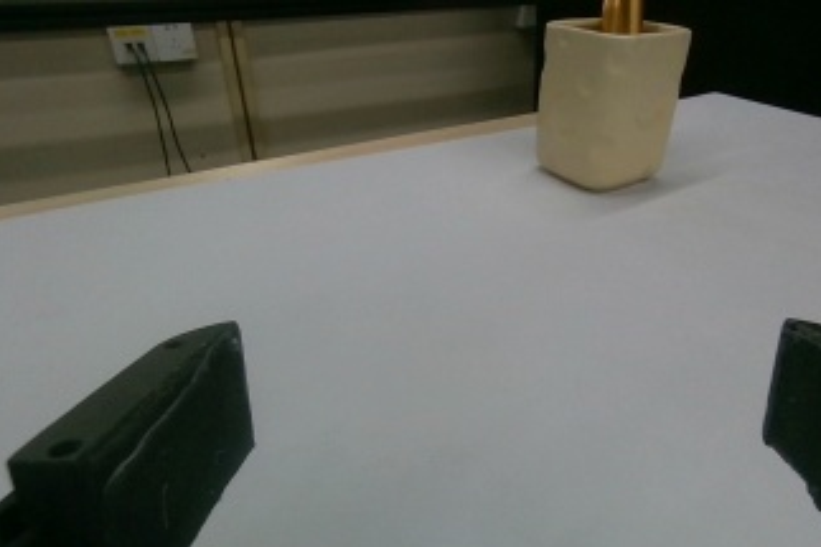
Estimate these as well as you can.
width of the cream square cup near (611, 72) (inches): 3.9
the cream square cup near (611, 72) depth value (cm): 36.3
